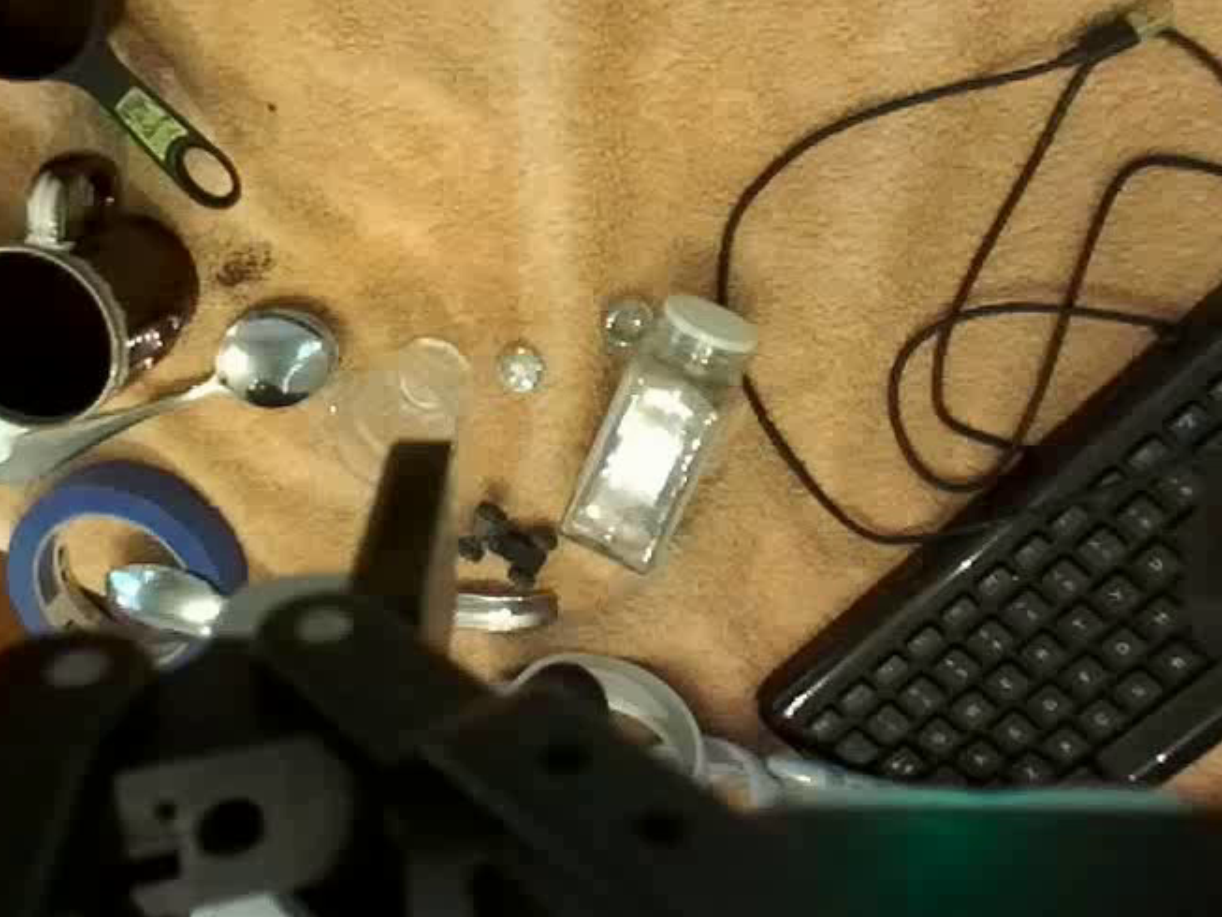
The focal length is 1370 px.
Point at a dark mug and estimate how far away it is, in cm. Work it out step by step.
Position in the image: (70, 305)
Edge pixels: (12, 246), (128, 380)
Span in the image = √((128 − 12)² + (380 − 246)²) = 177 px
Physical span ≈ 6.7 cm
Distance = focal length × physical span ÷ span in the image = 1370 × 6.7 ÷ 177 = 51.9 cm
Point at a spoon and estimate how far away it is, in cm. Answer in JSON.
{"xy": [277, 356], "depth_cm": 57.7}
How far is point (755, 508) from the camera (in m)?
0.57
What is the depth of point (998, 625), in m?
0.55
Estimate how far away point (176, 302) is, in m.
0.57
